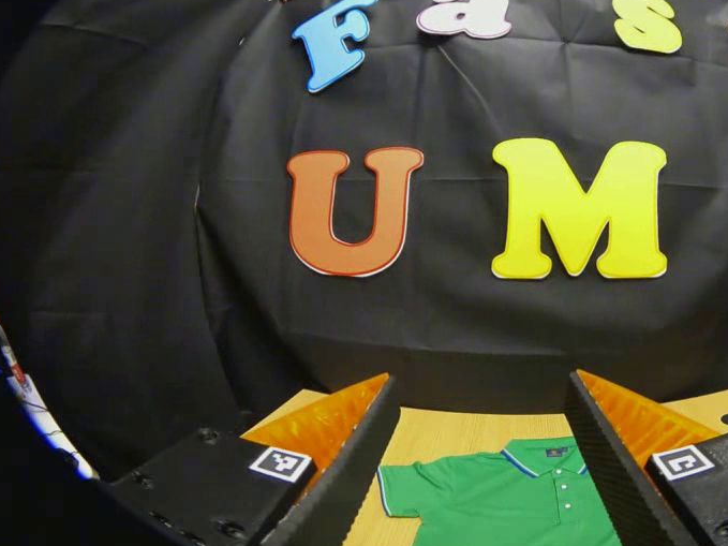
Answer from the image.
closer to viewer the wooden table at (449, 436) vs pixel (261, 179): wooden table at (449, 436)
camera distance pixel (258, 281) minus pixel (472, 390) (centimetres): 11.7
farther target (pixel (525, 444), pixel (480, 417)): pixel (480, 417)
pixel (499, 221) depth from viewpoint (centimetres): 57.5
pixel (555, 153) camera distance (centimetres): 51.2
straight-line distance the wooden table at (449, 436) to pixel (472, 390) (centimetres): 11.9
